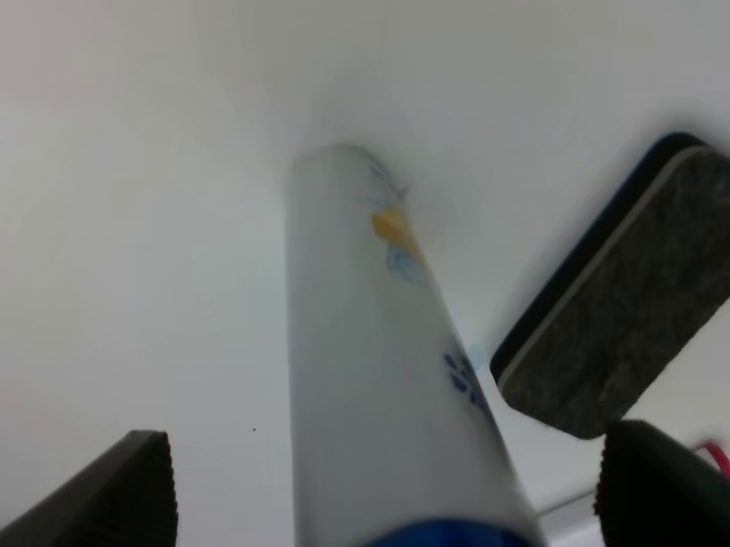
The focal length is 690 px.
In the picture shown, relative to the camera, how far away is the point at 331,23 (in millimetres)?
198

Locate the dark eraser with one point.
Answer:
[622,313]

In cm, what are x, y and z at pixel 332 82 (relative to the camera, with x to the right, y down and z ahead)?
(-0.9, -5.6, 20.6)

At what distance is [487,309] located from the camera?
0.254 meters

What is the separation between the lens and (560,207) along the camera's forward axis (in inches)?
9.35

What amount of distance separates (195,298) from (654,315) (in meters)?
0.154

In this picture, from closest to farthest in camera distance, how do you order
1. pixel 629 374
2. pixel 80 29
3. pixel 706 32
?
1. pixel 80 29
2. pixel 706 32
3. pixel 629 374

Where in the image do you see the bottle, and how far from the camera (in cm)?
(365, 376), 11.4 cm

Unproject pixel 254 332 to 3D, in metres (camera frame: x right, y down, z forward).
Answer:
(-0.038, 0.022, 0.244)

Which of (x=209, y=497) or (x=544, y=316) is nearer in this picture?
(x=544, y=316)

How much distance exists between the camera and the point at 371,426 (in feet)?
0.339

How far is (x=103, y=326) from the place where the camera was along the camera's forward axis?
23.4 cm

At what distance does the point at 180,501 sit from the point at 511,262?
0.158 m

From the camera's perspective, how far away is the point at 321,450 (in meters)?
0.106

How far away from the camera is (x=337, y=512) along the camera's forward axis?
9.3 cm

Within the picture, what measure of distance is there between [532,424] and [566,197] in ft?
0.326

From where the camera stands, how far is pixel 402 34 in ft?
0.665

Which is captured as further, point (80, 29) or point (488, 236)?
point (488, 236)

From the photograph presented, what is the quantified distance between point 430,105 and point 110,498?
0.156 meters
